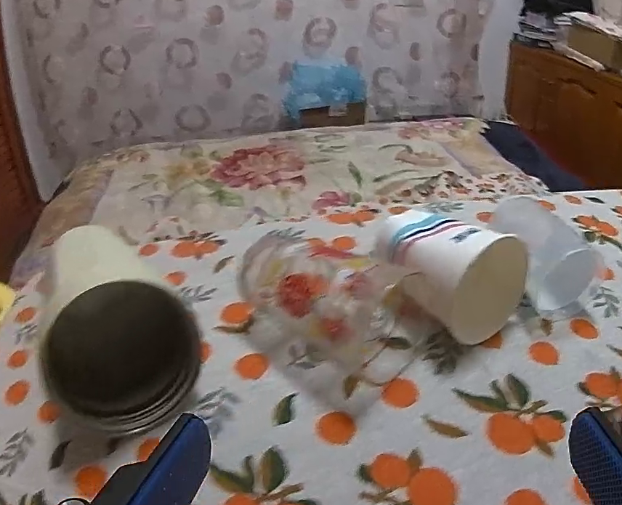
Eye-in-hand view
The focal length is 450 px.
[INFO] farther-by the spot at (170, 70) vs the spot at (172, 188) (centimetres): 74.6
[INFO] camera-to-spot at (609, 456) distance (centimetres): 7.4
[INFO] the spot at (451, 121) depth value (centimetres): 149.6
